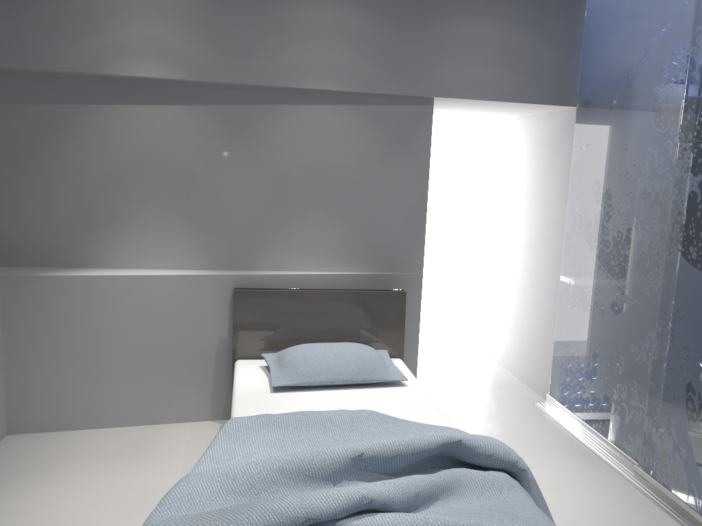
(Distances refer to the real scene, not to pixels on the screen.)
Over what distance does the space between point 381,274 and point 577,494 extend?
1.64 m

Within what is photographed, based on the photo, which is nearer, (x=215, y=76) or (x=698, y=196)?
(x=698, y=196)

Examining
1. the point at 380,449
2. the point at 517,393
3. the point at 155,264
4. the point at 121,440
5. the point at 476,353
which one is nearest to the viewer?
the point at 380,449

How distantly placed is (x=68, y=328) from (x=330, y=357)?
58.0 inches

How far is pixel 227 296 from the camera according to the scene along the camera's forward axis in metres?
3.59

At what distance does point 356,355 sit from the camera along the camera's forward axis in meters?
3.24

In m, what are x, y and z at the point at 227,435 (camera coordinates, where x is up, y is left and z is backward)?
(-0.68, 0.49, -2.41)

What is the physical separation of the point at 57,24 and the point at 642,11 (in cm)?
313

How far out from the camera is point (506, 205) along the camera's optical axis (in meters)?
4.96

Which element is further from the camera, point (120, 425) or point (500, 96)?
point (500, 96)

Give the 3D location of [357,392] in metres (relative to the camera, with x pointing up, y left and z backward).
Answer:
(-0.66, -0.03, -3.08)

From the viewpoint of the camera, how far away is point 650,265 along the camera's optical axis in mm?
3137

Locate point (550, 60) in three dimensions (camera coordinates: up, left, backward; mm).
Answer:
(1273, -1256, -3821)

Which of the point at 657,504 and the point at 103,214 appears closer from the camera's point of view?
the point at 657,504

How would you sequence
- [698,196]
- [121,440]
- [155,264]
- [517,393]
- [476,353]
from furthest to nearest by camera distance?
[476,353] → [517,393] → [155,264] → [121,440] → [698,196]

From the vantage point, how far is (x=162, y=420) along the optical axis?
360 centimetres

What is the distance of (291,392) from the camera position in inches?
120

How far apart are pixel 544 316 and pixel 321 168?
1.91 m

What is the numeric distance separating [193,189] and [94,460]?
1.58 metres

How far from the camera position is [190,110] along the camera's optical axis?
3.53 meters

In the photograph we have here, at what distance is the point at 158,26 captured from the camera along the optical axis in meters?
3.35

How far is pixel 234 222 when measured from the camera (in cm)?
367

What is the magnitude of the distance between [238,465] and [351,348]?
1.30m
